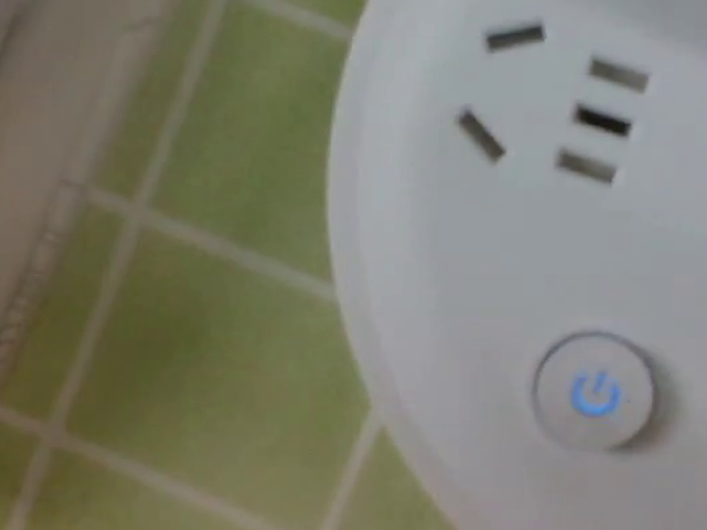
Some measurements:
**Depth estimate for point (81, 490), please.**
197mm

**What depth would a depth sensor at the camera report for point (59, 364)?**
197mm

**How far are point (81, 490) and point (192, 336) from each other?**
30mm

